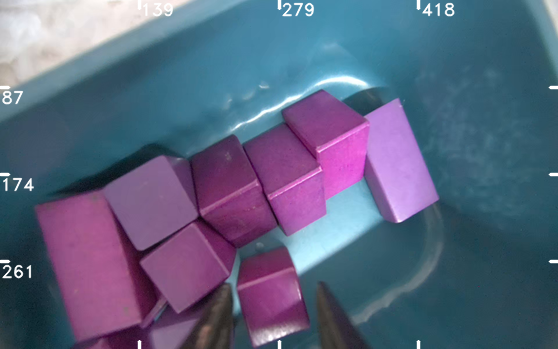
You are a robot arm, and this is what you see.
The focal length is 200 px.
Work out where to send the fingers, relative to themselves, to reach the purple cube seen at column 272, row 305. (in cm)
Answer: left: 0.2 cm / down: 0.0 cm / back: 0.7 cm
